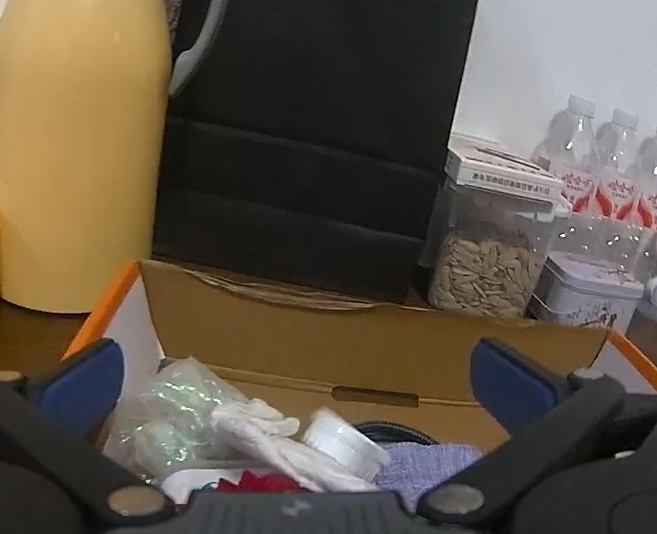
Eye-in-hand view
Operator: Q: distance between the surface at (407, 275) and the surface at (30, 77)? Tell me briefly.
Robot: roughly 0.357 meters
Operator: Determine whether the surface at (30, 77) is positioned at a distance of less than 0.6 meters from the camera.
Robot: yes
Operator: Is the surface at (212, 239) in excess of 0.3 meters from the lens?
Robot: yes
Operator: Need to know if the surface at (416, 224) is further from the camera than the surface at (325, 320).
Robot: yes
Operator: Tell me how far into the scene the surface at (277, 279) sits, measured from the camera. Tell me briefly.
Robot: Its depth is about 0.505 meters.
